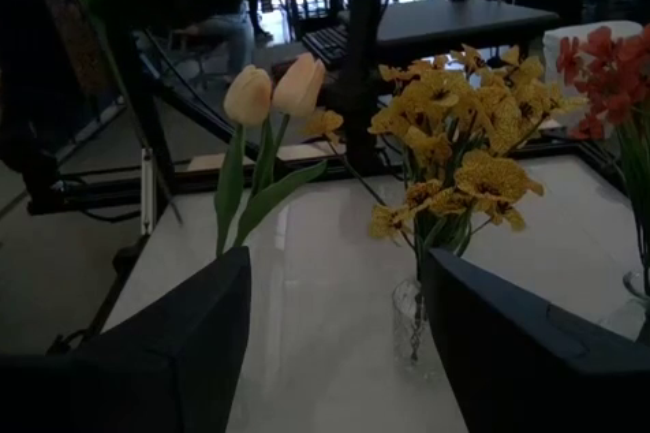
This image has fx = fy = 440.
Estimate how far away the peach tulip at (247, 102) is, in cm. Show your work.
Physical size ~ 4.2 cm
Edges: (239, 123), (262, 69)
Size in the image = sqrt((262 - 239)**2 + (123 - 69)**2) = 59 px
Depth = focal length * physical size / size in the image = 440 * 4.2 / 59 = 31.3 cm
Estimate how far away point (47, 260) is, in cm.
215.6
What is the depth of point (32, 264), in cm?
213.8
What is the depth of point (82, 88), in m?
3.61
